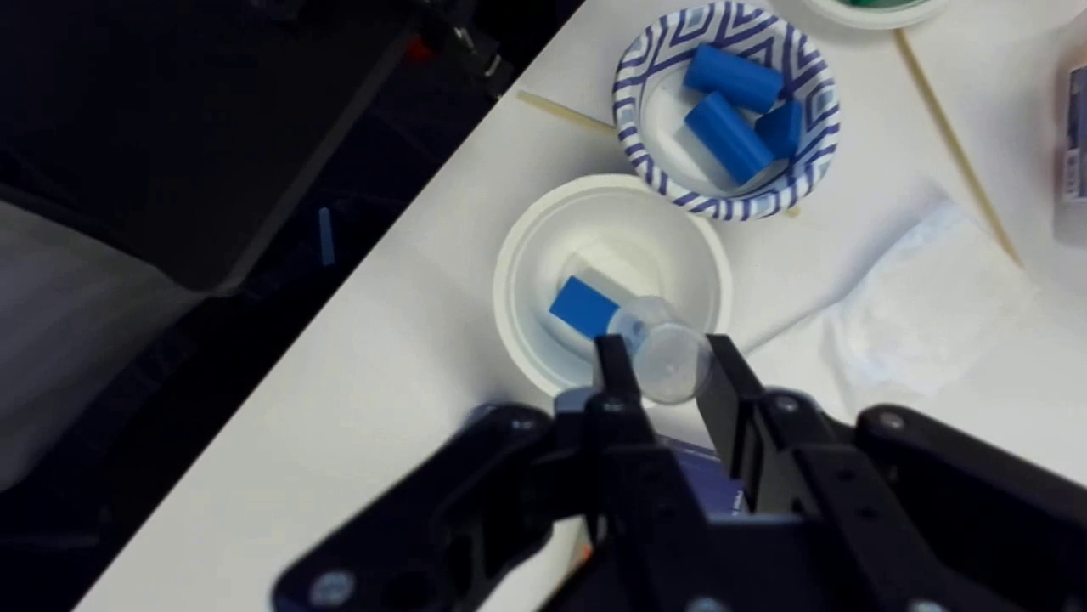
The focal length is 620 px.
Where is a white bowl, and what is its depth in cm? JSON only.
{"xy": [532, 273], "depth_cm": 45.9}
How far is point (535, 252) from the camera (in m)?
0.449
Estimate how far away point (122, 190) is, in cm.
34.2
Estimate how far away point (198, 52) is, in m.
0.333
